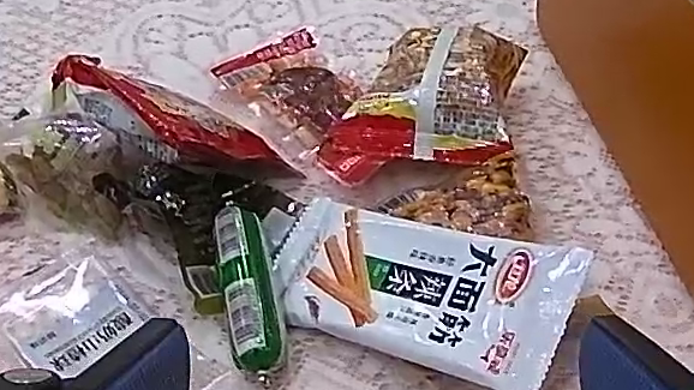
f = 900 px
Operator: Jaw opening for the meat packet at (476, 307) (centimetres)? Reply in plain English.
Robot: Somewhere near 5.5 centimeters.
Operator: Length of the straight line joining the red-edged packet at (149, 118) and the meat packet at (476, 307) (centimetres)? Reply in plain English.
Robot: About 16.4 centimeters, straight-line.
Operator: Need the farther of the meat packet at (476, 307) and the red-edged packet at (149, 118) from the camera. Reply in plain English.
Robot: The red-edged packet is further.
